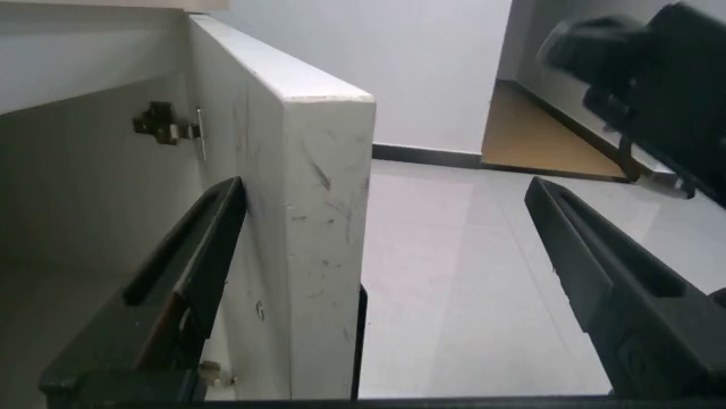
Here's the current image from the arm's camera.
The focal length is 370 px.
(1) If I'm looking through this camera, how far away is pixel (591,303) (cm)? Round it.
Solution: 9 cm
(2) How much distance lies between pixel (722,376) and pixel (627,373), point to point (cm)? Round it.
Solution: 2 cm
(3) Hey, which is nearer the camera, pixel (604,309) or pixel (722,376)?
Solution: pixel (722,376)
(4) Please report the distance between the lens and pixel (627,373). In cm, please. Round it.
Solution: 8 cm
